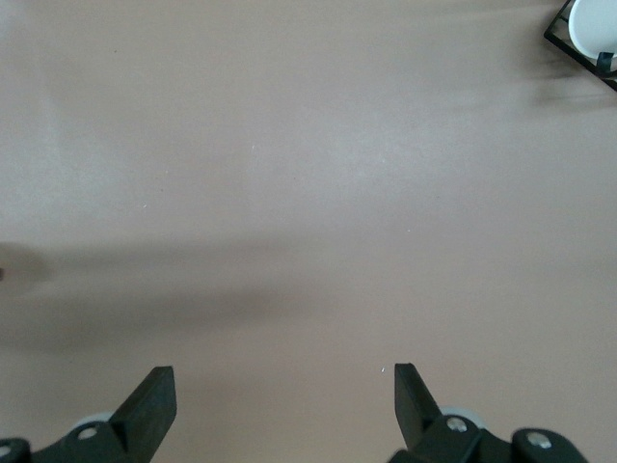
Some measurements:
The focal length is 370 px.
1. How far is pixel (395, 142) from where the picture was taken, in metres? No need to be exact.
I'd estimate 0.55 m.
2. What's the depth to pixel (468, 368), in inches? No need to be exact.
Approximately 23 in.
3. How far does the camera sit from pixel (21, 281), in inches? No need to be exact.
Somewhere near 23 in.
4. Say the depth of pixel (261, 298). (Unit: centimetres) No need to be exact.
58 cm from the camera.
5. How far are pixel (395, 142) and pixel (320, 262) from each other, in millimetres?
About 213 mm apart.
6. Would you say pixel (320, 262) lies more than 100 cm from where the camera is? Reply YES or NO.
NO.
